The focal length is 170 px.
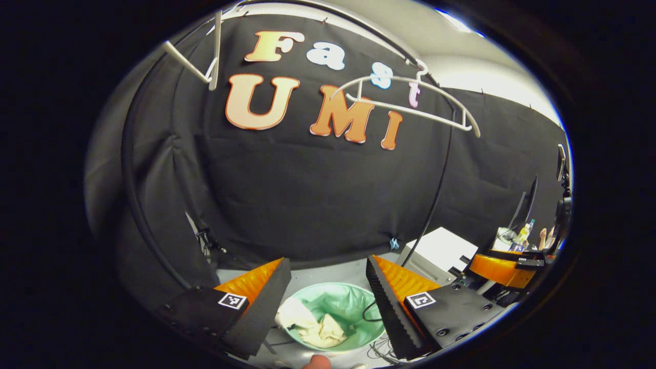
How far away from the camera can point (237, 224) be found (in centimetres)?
75.9

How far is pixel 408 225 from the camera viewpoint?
4.159ft

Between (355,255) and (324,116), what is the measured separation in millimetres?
1106

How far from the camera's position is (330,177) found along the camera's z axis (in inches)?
33.58

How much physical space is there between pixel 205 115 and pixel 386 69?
101.5cm

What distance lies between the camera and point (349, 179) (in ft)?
2.943

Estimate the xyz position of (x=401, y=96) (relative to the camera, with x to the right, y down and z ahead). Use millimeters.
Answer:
(463, -653, 813)

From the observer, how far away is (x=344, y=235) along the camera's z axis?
3.392 feet

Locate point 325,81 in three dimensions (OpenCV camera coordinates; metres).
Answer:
(-0.013, -0.602, 0.663)

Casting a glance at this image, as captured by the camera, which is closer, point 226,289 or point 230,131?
point 226,289

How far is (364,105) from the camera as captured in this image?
2.516ft

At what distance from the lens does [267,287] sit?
8.9cm

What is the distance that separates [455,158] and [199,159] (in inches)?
66.80

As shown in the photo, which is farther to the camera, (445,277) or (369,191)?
(369,191)

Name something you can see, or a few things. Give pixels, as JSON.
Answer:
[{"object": "green laundry hamper", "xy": [354, 302]}, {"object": "bare hanger", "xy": [410, 100]}, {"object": "cream clothes", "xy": [314, 328]}]

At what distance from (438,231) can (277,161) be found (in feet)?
3.862

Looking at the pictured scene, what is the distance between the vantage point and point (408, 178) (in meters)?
1.070

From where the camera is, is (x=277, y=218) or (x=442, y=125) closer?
(x=277, y=218)
